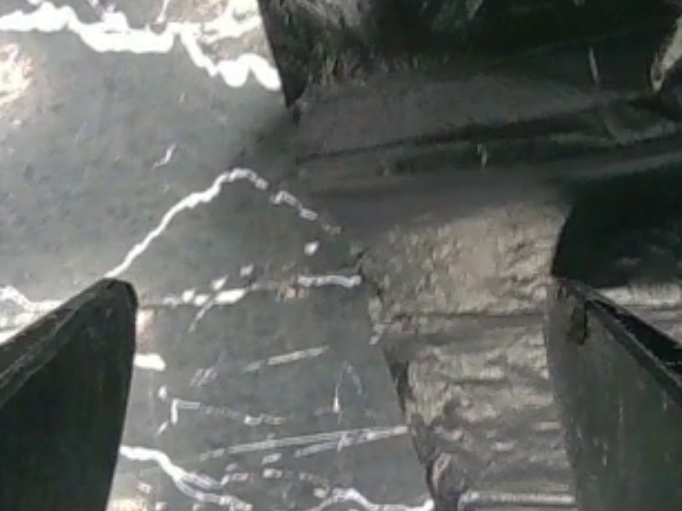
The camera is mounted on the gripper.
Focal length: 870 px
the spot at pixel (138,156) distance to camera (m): 0.17
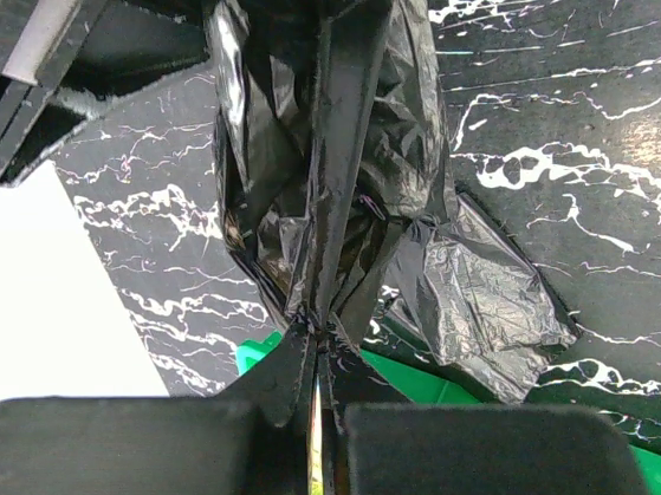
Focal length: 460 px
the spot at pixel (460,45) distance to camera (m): 0.26
